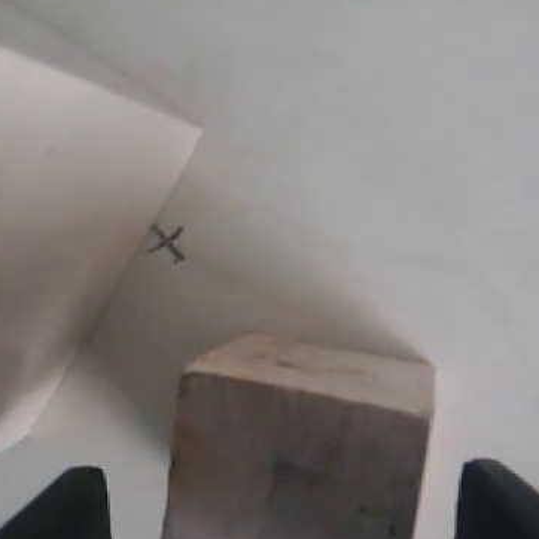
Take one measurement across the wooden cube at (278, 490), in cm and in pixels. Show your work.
Actual span ≈ 3.8 cm
Edges: (170, 472), (414, 513)
Apparent span = √((414 - 170)² + (513 - 472)²) = 247 px
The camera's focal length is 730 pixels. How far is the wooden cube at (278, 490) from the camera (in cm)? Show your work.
Depth = focal length × actual span / apparent span = 730 × 3.8 / 247 = 11.2 cm
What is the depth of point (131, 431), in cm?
16.6
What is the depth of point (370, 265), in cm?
14.9
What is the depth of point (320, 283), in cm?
15.2
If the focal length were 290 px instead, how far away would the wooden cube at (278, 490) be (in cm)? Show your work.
Depth = focal length × actual span / apparent span = 290 × 3.8 / 247 = 4.5 cm
